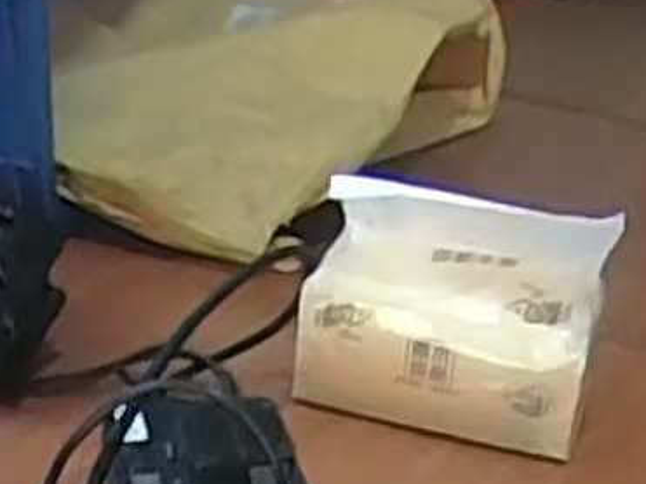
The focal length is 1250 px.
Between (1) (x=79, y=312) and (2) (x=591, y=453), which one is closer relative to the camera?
(2) (x=591, y=453)

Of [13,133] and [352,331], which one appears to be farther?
[13,133]

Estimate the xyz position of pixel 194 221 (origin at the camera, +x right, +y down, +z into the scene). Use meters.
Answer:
(-0.074, -0.011, 0.722)

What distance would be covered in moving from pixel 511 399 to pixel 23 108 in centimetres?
32.5

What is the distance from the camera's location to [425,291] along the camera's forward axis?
1.876ft

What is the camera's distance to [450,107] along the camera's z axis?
0.995m

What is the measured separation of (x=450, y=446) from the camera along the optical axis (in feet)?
1.892

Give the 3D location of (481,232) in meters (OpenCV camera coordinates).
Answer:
(0.075, -0.004, 0.592)

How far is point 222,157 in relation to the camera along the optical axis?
75.5 cm

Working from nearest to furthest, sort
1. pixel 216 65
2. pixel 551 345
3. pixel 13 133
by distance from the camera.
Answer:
pixel 551 345
pixel 13 133
pixel 216 65

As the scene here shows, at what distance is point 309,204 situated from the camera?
732mm

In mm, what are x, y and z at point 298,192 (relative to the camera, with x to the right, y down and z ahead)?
(-14, -29, 734)

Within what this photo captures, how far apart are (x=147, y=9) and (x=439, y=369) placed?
603 mm

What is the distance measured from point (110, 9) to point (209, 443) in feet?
2.100

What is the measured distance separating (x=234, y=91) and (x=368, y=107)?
3.68 inches

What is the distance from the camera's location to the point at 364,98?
32.15 inches

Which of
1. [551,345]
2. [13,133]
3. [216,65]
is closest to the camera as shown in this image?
[551,345]

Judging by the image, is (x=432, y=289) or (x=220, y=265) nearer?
(x=432, y=289)

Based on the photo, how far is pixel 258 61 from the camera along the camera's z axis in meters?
0.791

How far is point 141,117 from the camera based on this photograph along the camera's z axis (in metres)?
0.767

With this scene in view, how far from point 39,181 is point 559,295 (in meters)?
0.321

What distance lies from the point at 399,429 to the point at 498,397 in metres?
0.051

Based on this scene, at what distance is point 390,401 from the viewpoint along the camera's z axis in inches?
22.75
